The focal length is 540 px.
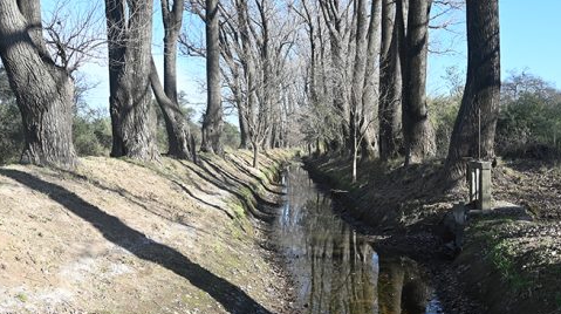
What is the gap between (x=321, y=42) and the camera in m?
38.3

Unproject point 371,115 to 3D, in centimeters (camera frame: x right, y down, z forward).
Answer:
(439, -199, 2552)

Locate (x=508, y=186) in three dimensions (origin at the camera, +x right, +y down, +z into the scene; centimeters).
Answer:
(597, 77, 1359)

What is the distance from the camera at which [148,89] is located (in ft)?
51.2

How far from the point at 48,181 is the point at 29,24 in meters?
3.25

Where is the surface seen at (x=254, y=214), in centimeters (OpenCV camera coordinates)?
(-89, 204, 1886)

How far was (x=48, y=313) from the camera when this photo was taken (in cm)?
602

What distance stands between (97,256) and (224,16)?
29543mm

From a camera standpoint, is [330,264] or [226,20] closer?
[330,264]

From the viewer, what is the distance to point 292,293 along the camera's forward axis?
9928 mm

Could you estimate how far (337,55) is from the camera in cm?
2740

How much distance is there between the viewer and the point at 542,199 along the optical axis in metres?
12.5

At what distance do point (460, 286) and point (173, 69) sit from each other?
15826 millimetres

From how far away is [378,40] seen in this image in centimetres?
2669

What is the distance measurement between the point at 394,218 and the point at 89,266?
10071 mm

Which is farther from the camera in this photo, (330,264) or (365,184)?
(365,184)

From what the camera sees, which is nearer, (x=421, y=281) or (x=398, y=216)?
(x=421, y=281)

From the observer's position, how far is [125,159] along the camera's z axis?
15119 mm

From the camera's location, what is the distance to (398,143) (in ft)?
71.0

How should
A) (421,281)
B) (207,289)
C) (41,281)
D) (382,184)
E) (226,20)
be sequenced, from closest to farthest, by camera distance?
(41,281)
(207,289)
(421,281)
(382,184)
(226,20)

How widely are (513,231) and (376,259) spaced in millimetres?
3599

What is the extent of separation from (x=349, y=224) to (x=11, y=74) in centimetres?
1094

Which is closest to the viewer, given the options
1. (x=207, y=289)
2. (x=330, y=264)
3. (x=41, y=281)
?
(x=41, y=281)
